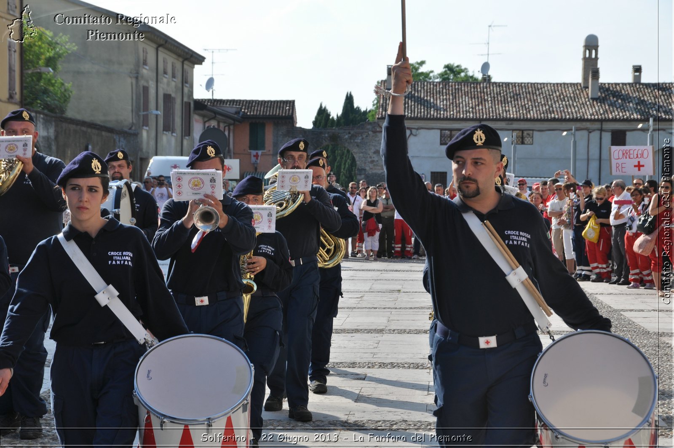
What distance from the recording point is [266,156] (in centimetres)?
6128

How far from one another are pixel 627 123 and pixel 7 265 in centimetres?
5456

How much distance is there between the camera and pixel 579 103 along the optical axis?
186 ft

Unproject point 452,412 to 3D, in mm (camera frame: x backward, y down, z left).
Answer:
(-3877, 887, -544)

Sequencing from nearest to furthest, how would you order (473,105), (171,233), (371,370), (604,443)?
(604,443) → (171,233) → (371,370) → (473,105)

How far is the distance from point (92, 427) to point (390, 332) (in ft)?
21.8

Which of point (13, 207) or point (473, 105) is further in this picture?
point (473, 105)

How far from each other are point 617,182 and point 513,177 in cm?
713

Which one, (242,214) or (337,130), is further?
(337,130)

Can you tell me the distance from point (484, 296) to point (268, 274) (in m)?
2.40

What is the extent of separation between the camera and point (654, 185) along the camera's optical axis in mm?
13797

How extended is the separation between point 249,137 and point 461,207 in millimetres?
58367

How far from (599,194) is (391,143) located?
13.9 metres

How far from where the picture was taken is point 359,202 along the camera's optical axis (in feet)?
75.2

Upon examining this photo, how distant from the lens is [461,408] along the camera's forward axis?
385 cm

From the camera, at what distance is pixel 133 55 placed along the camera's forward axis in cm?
3925

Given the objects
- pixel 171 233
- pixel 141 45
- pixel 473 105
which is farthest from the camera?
pixel 473 105

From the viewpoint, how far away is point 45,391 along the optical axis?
7.01 meters

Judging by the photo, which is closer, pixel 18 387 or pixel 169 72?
pixel 18 387

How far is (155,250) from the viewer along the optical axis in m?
5.08

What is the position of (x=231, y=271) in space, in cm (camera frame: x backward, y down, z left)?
(-525, 30, 67)

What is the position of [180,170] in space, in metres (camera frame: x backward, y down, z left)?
(-4.89, -0.32, 0.93)

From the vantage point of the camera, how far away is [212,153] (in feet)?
18.4
